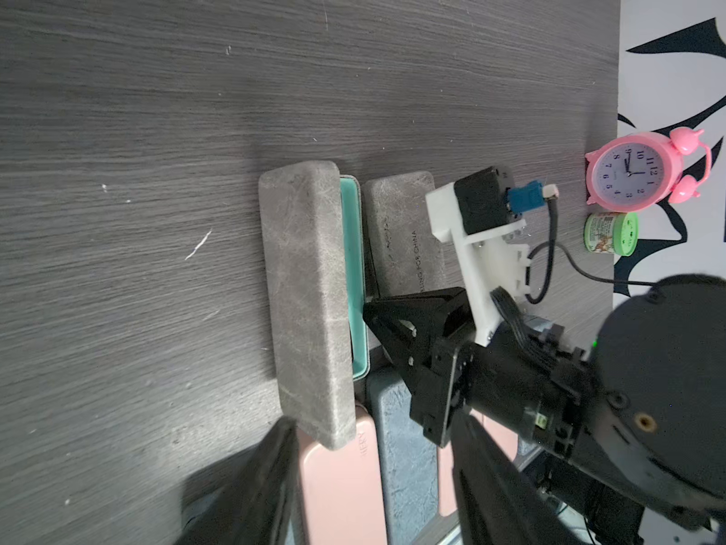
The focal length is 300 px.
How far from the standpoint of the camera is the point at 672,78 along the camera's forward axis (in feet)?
1.637

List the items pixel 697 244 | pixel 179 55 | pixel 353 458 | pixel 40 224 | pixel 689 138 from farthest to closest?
1. pixel 697 244
2. pixel 689 138
3. pixel 353 458
4. pixel 179 55
5. pixel 40 224

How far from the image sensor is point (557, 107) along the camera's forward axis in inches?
16.51

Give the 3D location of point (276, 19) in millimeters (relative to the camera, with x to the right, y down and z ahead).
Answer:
(-62, -170, 215)

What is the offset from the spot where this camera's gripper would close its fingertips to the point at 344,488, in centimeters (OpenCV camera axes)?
(-1.6, 11.0, 14.6)

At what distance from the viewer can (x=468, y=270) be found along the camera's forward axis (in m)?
0.177

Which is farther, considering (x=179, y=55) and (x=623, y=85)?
(x=623, y=85)

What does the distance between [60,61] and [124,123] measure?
36 millimetres

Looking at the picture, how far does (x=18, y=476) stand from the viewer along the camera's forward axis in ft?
0.567

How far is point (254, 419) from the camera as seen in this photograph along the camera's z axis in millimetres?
239

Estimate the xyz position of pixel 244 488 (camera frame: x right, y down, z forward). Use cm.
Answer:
(-2.7, 4.6, 7.1)

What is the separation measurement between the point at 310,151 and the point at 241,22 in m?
0.088

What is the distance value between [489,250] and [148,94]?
22.1 centimetres

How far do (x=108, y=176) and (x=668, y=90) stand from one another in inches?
30.99

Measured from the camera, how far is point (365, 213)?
0.245 metres

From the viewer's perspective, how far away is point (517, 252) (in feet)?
0.584

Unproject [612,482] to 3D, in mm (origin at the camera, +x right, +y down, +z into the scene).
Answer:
(117, 92, 143)

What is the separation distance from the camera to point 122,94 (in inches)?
6.91

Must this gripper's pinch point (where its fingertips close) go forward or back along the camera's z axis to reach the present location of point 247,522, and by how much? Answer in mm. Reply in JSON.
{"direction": "back", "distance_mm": 29}

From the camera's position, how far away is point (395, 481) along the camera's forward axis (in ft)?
0.912

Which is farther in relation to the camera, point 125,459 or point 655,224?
point 655,224

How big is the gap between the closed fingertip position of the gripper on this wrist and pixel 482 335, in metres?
0.102

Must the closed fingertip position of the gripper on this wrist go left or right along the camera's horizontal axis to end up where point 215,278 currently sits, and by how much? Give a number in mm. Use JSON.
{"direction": "left", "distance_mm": 104}

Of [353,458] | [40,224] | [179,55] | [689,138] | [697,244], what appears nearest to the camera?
[40,224]

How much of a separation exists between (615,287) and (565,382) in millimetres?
595

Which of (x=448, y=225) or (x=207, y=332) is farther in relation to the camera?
(x=207, y=332)

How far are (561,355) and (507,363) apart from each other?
0.028 meters
